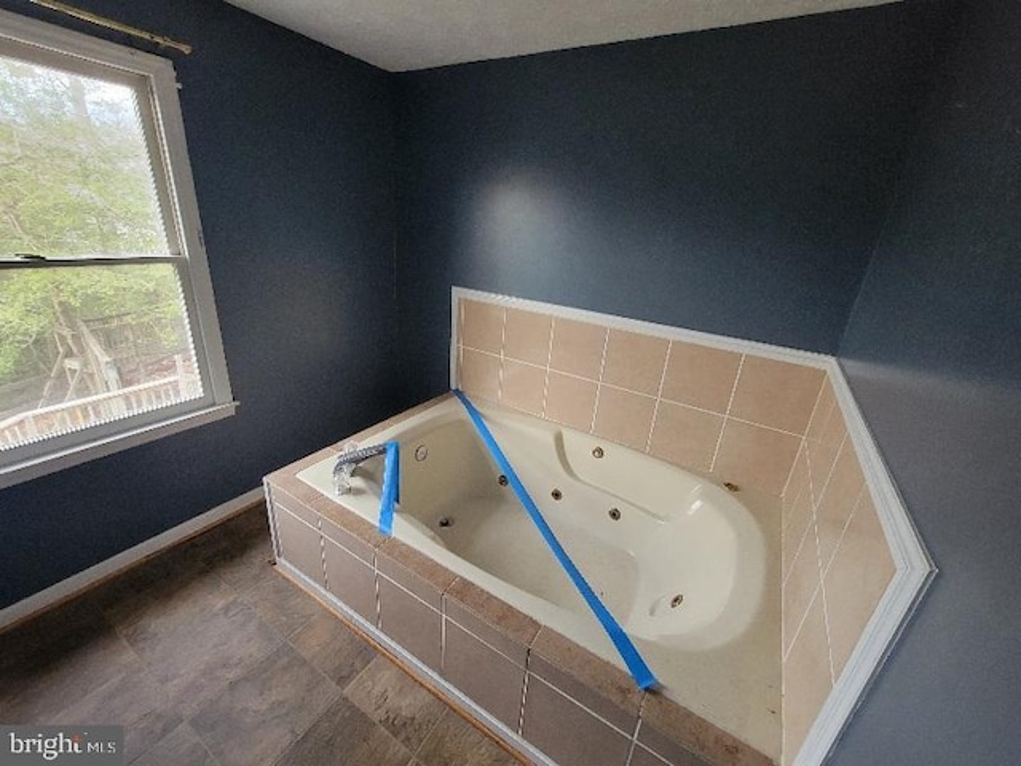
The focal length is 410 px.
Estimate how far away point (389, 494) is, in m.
1.515
